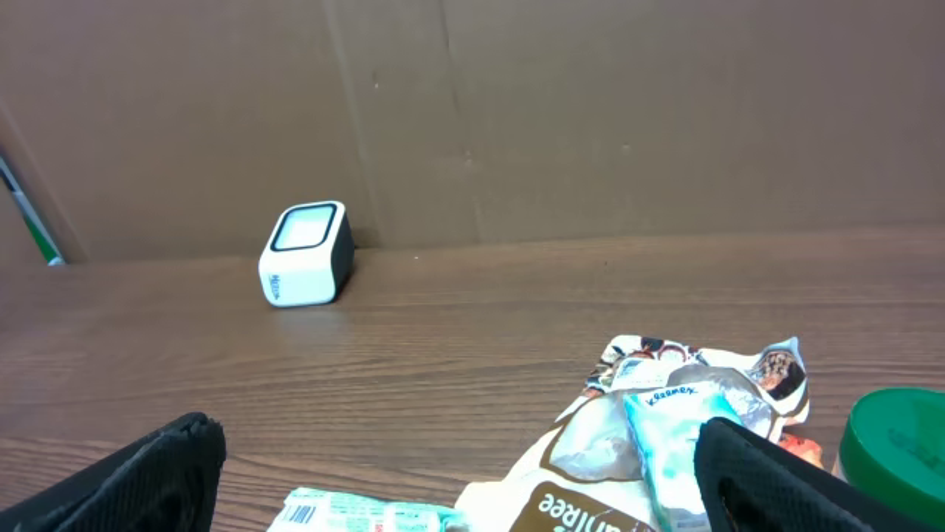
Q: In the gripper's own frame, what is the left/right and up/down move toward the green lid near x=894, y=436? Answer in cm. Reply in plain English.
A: The alignment correction needed for the green lid near x=894, y=436 in the gripper frame is 17.7 centimetres to the right and 7.6 centimetres down.
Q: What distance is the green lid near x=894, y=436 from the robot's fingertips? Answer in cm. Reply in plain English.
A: Measured at the fingertips, my distance to the green lid near x=894, y=436 is 20.8 centimetres.
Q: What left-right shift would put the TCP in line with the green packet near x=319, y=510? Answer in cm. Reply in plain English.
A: The side offset from the fingertips to the green packet near x=319, y=510 works out to 8.6 centimetres to the left.
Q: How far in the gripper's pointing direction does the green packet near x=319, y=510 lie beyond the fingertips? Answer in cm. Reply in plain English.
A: Counting only the direction the gripper points, the green packet near x=319, y=510 is ahead of the jaw tips by 11.8 centimetres.
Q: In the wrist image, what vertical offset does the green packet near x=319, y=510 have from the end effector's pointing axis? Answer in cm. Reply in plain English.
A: From the hand camera's perspective, the green packet near x=319, y=510 is offset from the gripper centerline by 17.2 centimetres down.
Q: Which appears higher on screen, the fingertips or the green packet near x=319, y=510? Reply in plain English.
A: In the image, the fingertips appear higher than the green packet near x=319, y=510.
